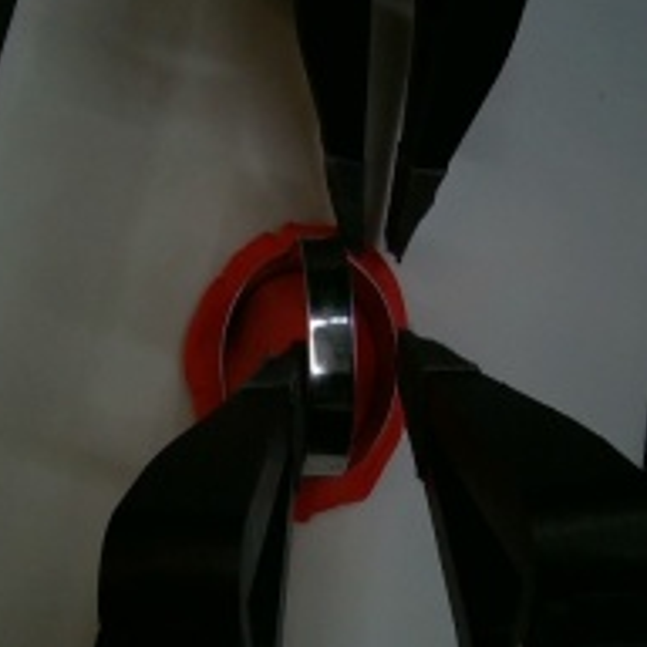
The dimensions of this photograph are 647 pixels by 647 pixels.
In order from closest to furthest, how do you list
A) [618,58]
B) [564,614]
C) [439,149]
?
[564,614] < [439,149] < [618,58]

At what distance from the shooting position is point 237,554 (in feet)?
0.23

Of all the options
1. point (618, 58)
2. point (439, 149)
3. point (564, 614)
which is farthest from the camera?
point (618, 58)

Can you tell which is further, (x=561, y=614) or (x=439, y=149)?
(x=439, y=149)

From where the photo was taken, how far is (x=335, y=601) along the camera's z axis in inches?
7.92

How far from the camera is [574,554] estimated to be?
71 mm

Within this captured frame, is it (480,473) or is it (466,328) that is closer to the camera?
(480,473)

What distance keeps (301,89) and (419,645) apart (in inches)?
6.84

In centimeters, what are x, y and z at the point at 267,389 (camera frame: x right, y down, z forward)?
(-1.2, 1.0, 11.2)

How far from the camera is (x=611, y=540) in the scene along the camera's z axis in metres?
0.07

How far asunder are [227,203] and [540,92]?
148 millimetres

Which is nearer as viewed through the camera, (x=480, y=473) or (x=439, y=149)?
(x=480, y=473)

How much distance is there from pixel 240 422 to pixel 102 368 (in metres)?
0.12

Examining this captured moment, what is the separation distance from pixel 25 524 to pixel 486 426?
16.8 cm

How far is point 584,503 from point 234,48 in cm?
19.3

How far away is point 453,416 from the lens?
0.10 metres

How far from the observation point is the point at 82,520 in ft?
0.62

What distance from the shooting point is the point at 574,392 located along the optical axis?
8.88 inches

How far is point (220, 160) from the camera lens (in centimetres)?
21.1

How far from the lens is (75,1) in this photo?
20.8cm

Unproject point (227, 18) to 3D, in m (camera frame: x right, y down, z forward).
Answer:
(-0.040, -0.096, 0.218)

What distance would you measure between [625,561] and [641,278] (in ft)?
0.66

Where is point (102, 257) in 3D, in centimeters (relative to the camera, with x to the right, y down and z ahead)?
(-8.4, -1.9, 20.0)
